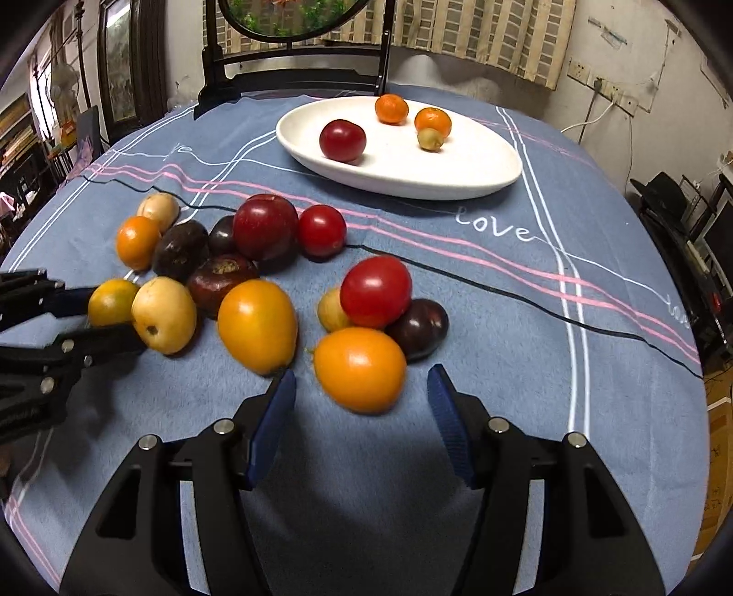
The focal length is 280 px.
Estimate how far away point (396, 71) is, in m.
0.81
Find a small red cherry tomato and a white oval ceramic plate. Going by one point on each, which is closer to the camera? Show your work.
Small red cherry tomato: at (375, 295), depth ~ 10.7 cm
White oval ceramic plate: at (474, 164), depth ~ 25.9 cm
Comparison: 10.7 < 25.9
Closer to the camera: small red cherry tomato
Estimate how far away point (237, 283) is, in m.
0.14
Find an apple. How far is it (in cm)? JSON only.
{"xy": [164, 309], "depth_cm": 11.0}
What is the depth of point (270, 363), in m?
0.11
